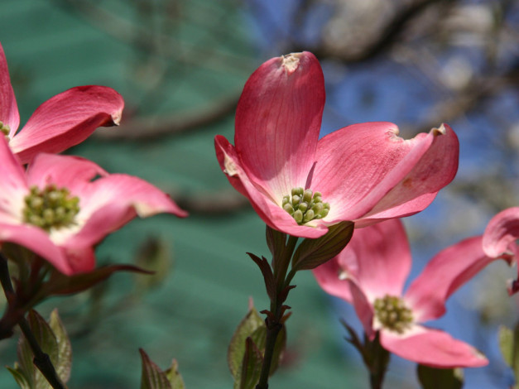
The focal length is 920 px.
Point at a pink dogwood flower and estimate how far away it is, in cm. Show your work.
Position in the image: (329, 161)
Edges: (217, 136), (439, 189)
Size in the image = sqrt((439 - 217)^2 + (189 - 136)^2) = 228 px
Real size ≈ 6.1 cm
Depth = focal length * real size / size in the image = 920 * 6.1 / 228 = 24.6 cm
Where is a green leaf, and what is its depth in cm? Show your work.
Position in the image: (241, 340)
Edges: (231, 373), (255, 309)
Size in the image = sqrt((255 - 231)^2 + (373 - 309)^2) = 68 px
Real size ≈ 2.0 cm
Depth = focal length * real size / size in the image = 920 * 2.0 / 68 = 27.1 cm
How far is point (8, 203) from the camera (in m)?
0.203
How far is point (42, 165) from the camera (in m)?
0.209
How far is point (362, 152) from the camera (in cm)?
25.0
